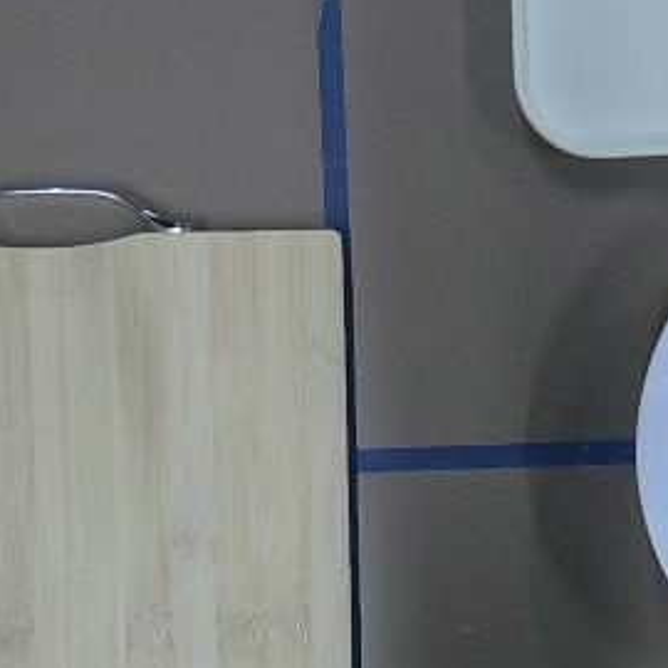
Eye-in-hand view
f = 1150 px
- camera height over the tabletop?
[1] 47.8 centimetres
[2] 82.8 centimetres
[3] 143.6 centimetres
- 1
